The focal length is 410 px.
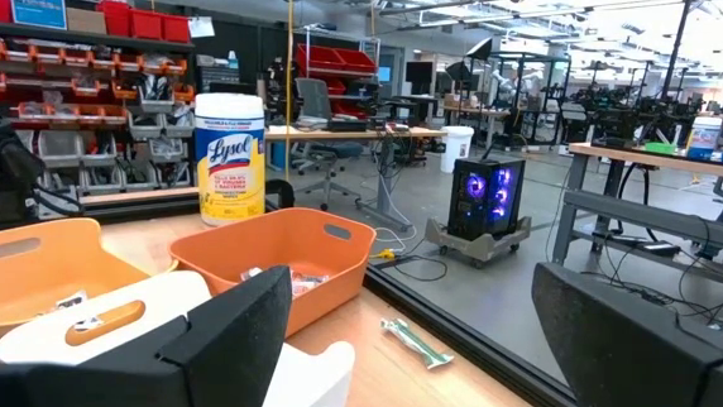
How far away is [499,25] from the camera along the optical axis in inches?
202.82

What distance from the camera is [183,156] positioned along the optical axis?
2.112 meters

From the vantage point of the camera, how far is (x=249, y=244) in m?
0.502

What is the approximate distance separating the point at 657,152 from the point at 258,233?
175.9 centimetres

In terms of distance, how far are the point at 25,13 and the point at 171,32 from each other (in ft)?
1.760

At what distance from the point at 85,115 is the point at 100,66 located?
23.1 centimetres

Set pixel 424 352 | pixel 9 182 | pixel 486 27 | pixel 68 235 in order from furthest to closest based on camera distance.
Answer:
pixel 486 27, pixel 9 182, pixel 68 235, pixel 424 352

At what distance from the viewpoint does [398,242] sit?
2.798 metres

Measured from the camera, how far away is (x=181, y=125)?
2068 mm

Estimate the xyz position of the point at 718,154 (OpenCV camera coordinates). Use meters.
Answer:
(1.414, -0.193, 1.576)

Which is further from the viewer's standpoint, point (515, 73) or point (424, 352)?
point (515, 73)

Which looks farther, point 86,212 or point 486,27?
point 486,27

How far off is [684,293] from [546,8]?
154.45 inches

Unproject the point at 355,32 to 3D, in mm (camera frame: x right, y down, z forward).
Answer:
(-70, -2138, 5131)

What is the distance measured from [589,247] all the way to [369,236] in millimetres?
2643

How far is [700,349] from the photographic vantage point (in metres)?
0.060

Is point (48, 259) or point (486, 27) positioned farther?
point (486, 27)

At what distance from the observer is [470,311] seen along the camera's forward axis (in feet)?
6.645

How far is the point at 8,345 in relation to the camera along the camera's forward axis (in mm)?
254

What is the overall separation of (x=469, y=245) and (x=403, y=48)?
137.71 inches

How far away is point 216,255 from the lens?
1.533 ft

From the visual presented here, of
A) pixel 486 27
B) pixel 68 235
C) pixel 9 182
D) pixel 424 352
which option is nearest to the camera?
pixel 424 352

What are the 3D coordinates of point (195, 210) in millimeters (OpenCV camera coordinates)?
(-306, 13, 760)
